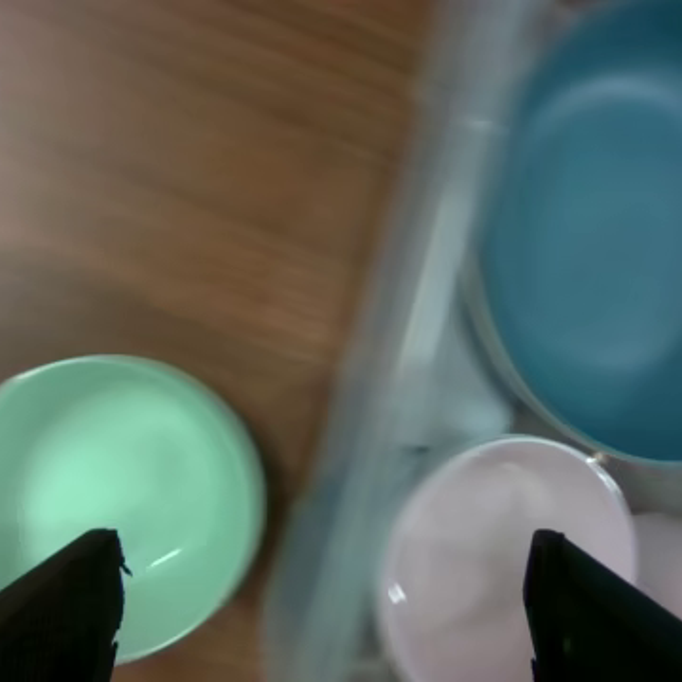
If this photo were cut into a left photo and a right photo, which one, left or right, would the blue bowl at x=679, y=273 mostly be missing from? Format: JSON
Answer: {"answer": "left"}
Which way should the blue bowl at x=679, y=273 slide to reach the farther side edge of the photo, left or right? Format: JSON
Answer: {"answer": "left"}
